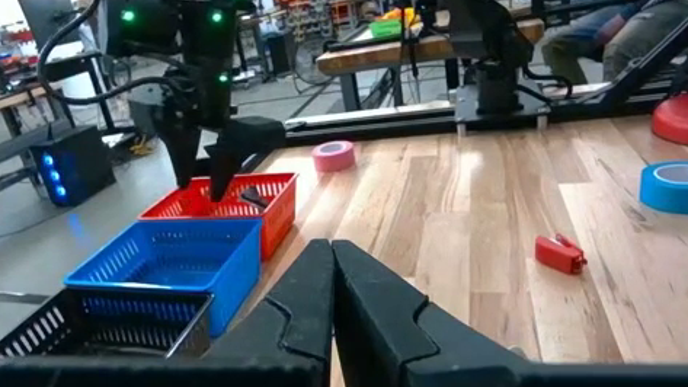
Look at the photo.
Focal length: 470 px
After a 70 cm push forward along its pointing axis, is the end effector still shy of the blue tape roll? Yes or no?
no

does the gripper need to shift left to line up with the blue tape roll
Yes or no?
no

